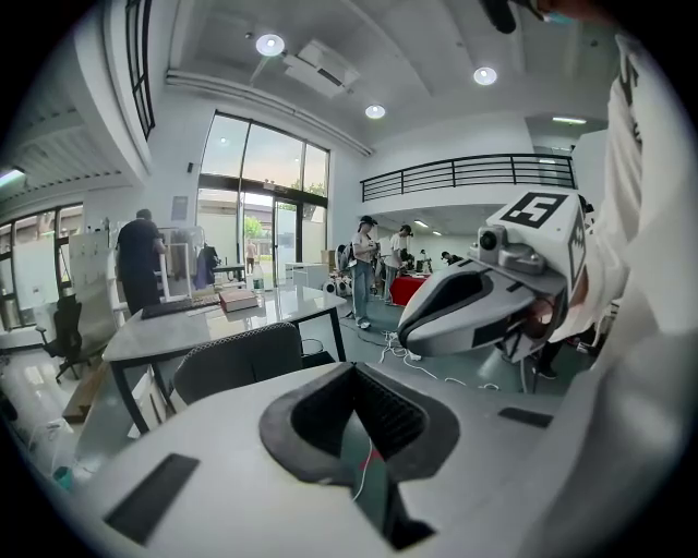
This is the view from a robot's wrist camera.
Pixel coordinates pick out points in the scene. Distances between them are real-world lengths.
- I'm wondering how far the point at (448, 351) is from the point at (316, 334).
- approx 2.25 meters
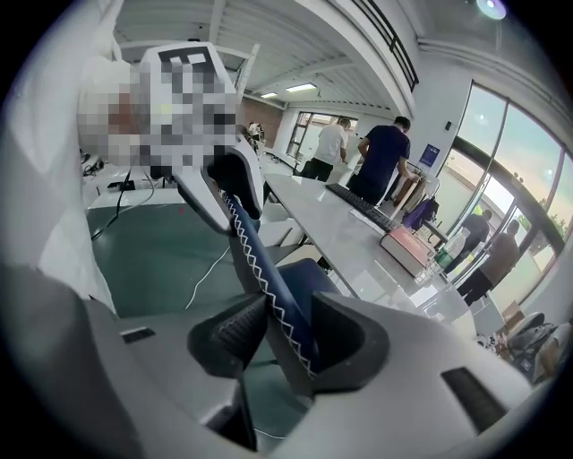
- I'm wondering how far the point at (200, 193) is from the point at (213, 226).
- approx 0.04 meters
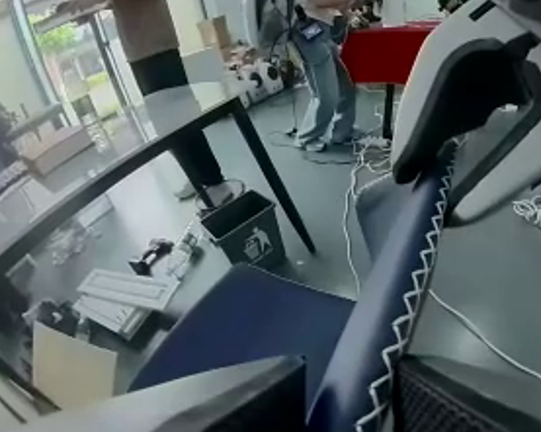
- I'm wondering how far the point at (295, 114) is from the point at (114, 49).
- approx 2.77 meters
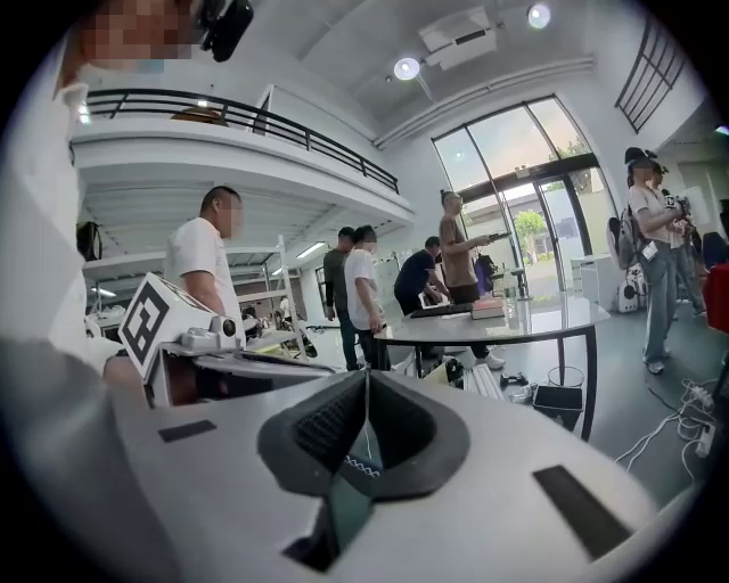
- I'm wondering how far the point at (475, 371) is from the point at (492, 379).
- approx 0.20 meters
